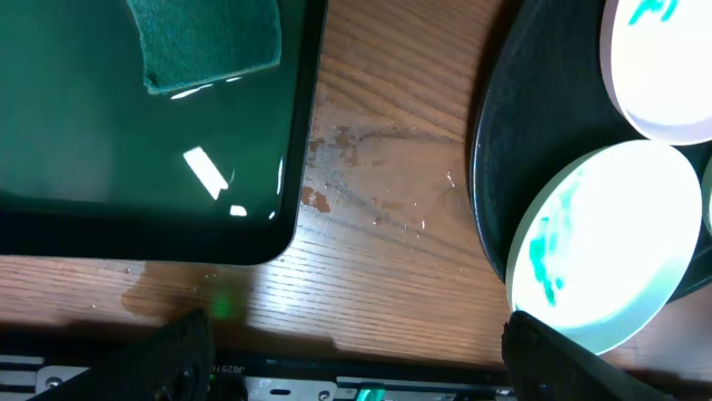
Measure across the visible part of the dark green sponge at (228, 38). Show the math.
Actual span ≈ 6.3 cm
Edge pixels: (141, 47), (280, 34)
Apparent span = √((280 − 141)² + (47 − 34)²) = 140 px
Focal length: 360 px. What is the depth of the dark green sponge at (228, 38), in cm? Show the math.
Distance = focal length × actual span / apparent span = 360 × 6.3 / 140 = 16.2 cm
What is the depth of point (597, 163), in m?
0.25
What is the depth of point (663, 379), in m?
0.43
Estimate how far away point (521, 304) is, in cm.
28.8
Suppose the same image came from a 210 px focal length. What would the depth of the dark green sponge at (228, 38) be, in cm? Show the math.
Distance = focal length × actual span / apparent span = 210 × 6.3 / 140 = 9.4 cm
